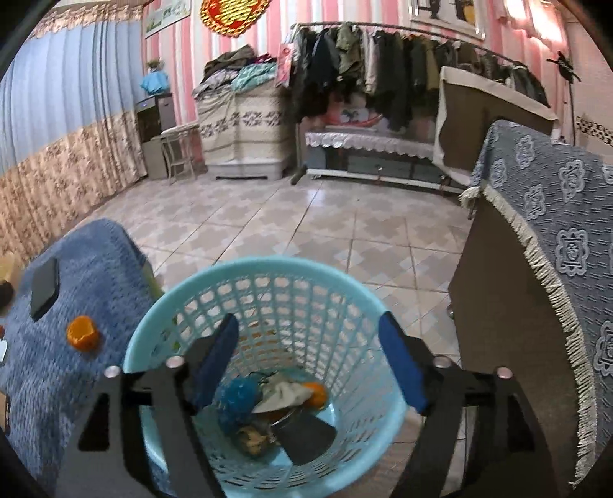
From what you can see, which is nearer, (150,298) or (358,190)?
(150,298)

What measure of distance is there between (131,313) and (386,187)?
1859 mm

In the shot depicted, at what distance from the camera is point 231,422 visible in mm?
270

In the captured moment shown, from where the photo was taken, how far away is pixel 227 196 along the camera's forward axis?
170.4 cm

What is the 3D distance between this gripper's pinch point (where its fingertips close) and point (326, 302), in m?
0.145

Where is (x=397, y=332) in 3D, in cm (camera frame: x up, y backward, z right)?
(-3.4, -9.1, 3.8)

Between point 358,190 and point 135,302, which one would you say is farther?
point 358,190

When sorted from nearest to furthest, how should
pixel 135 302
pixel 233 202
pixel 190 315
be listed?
pixel 190 315 < pixel 135 302 < pixel 233 202

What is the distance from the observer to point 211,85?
1.454 metres

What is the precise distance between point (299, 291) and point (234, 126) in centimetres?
185.7

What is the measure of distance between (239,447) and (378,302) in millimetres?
293

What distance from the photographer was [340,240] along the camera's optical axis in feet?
3.907

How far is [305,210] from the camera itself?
1474 mm

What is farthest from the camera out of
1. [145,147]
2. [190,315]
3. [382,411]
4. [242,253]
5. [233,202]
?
[145,147]

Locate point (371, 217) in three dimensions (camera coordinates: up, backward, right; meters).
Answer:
(0.208, -1.392, 0.389)

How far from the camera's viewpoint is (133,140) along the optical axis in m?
2.059

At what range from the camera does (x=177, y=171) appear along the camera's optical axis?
7.683ft

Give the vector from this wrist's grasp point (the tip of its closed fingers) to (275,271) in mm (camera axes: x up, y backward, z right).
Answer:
(13, -144, -39)

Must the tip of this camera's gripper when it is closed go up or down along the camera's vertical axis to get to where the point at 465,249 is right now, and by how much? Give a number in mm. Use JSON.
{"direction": "up", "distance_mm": 42}

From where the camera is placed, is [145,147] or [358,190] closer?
[358,190]

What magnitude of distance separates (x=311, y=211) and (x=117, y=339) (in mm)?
1333

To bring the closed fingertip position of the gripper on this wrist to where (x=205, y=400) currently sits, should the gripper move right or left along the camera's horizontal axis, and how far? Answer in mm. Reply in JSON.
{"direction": "left", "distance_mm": 36}

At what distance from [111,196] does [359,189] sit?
9.003 feet

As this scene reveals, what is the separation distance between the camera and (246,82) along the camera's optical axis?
140.5cm

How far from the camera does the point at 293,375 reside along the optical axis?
0.372 m

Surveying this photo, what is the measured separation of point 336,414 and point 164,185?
2565 mm

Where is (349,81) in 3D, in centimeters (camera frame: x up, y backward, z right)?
(126.4, -140.2, 31.4)
